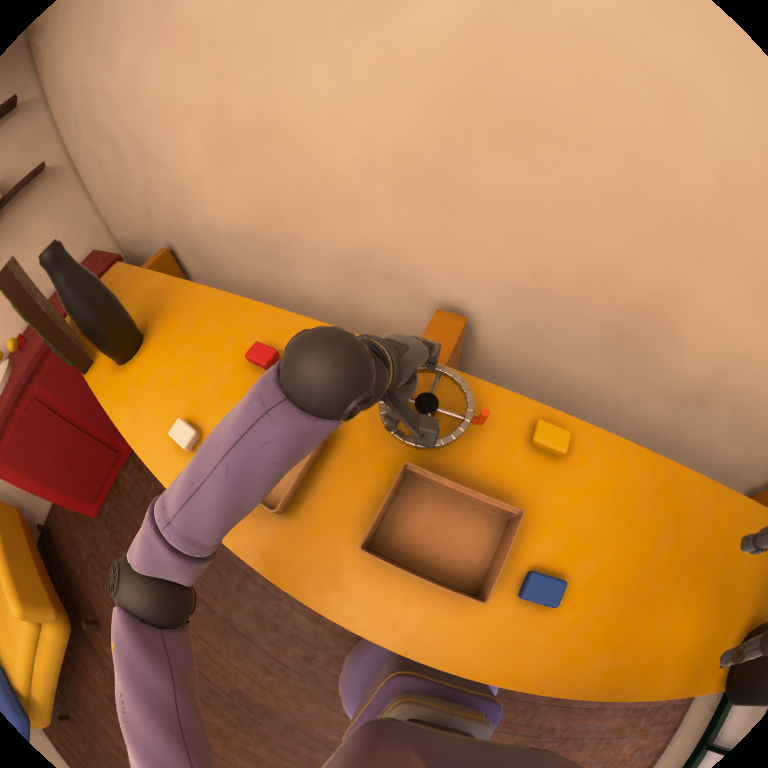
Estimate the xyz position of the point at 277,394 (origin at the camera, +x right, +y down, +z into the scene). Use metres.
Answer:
(-0.072, 0.007, 0.198)

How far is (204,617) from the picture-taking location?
91.7 centimetres

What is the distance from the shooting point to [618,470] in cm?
36.7

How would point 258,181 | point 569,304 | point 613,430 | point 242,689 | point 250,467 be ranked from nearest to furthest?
1. point 250,467
2. point 569,304
3. point 258,181
4. point 613,430
5. point 242,689

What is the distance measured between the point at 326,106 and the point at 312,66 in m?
0.084

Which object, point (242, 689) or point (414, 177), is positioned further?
point (242, 689)

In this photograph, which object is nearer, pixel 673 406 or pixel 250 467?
pixel 250 467

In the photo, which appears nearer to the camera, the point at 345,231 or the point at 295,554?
the point at 295,554

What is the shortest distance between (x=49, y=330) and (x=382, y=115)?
91.5cm

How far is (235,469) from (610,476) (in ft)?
1.619

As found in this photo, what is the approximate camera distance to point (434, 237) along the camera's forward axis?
0.513m

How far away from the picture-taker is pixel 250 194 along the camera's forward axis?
60.6 centimetres

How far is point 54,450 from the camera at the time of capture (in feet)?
2.807

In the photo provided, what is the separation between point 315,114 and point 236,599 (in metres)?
1.617

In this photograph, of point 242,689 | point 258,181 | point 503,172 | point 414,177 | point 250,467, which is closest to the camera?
point 250,467

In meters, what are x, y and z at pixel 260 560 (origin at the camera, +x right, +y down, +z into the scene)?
(-0.171, 0.244, 0.348)

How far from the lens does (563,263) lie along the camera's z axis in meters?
0.419

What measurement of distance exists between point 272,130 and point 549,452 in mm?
769

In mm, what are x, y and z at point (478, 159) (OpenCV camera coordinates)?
(141, -334, 352)

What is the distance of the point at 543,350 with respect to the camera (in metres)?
0.597

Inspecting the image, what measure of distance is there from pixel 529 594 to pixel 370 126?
2.343ft

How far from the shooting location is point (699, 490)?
0.313 meters

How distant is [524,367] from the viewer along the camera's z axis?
67.0 centimetres
